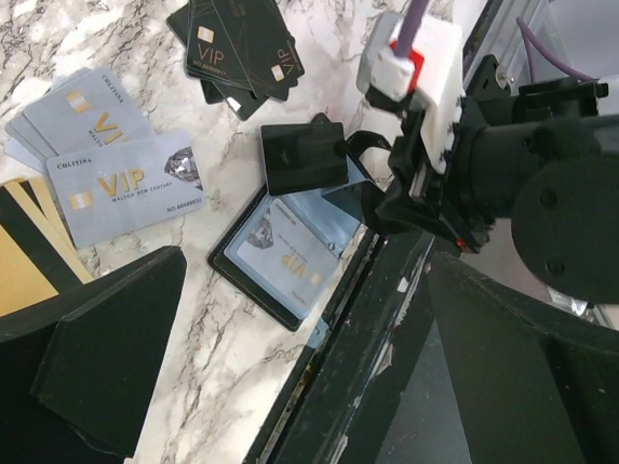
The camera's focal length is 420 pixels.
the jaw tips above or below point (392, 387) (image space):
above
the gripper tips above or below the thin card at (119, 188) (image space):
below
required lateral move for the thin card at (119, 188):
left
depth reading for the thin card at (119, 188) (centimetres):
26.0
